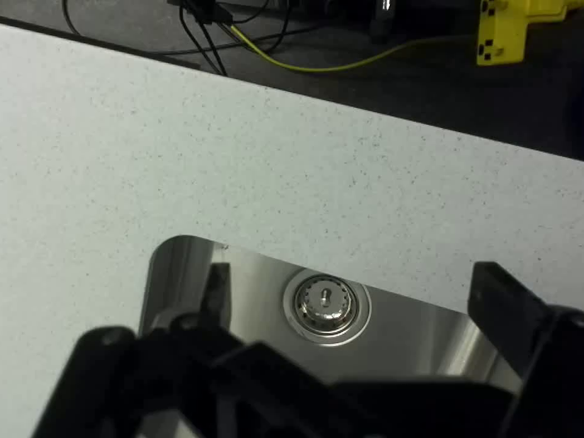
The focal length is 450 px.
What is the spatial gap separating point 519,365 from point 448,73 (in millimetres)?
1296

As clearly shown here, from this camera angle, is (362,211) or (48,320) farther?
(48,320)

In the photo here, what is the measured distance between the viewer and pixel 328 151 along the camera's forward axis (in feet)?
1.302

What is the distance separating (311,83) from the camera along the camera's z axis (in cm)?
133.7

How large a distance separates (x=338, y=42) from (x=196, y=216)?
1049 millimetres

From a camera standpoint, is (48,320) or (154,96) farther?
(48,320)

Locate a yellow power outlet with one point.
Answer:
(504,30)

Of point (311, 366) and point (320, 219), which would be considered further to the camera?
point (311, 366)

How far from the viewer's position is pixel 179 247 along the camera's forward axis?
553mm

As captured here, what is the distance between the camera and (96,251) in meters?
0.451

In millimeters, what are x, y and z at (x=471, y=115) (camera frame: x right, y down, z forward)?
(507, -295, 1308)

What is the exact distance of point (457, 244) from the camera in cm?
40.2

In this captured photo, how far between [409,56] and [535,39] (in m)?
0.322

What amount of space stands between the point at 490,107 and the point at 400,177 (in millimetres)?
1048

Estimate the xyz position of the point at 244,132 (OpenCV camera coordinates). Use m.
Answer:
(-0.044, -0.078, 0.402)

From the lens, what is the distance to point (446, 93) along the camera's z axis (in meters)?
1.304

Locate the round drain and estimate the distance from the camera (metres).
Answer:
(326, 302), 0.624 metres

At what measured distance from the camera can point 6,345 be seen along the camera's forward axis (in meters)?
0.498

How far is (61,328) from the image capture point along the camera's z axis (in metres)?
0.481
